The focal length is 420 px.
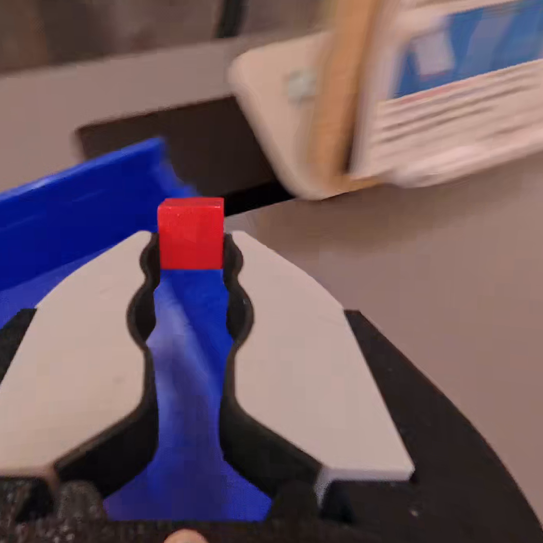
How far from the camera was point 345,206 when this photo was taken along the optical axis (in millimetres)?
393

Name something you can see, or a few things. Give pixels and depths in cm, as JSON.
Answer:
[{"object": "small red block", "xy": [190, 233], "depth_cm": 12.8}]

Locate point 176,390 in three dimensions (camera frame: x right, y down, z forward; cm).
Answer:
(-7.1, 8.6, 29.2)

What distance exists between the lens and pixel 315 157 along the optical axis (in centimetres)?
25.1

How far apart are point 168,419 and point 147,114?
10.12 inches

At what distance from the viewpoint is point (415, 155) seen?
0.280 metres

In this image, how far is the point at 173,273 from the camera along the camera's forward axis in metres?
0.296

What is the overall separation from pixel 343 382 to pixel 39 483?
0.053 meters

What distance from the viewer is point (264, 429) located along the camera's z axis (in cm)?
6.8

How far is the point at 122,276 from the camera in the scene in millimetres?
98

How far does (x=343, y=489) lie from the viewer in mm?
64

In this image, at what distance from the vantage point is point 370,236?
39.1 cm

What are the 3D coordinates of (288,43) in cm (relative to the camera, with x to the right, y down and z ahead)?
(1.0, -22.6, 42.5)
